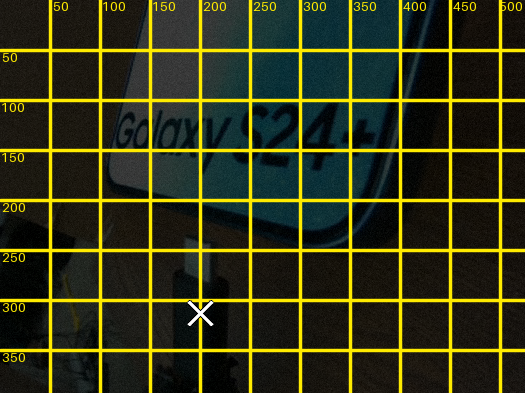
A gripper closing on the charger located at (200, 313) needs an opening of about 1cm.
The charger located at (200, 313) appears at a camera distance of 8cm.
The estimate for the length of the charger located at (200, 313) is 3cm.
